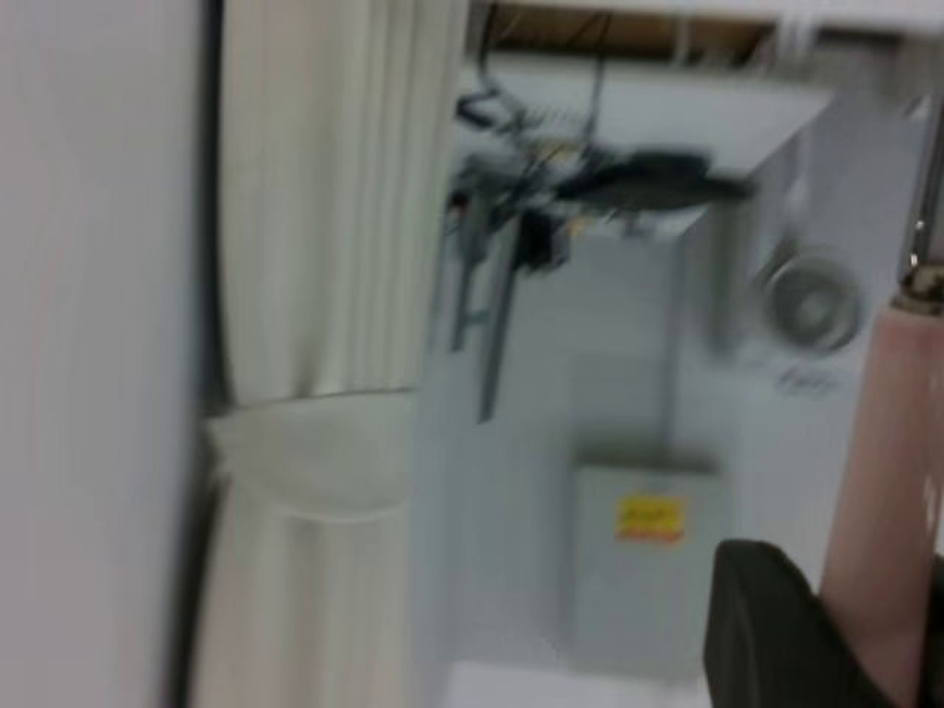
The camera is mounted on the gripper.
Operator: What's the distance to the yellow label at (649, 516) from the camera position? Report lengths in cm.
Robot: 242.2 centimeters.
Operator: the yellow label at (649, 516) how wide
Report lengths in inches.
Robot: 5.0 inches.
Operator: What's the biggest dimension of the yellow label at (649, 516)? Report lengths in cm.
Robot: 18.8 centimeters.
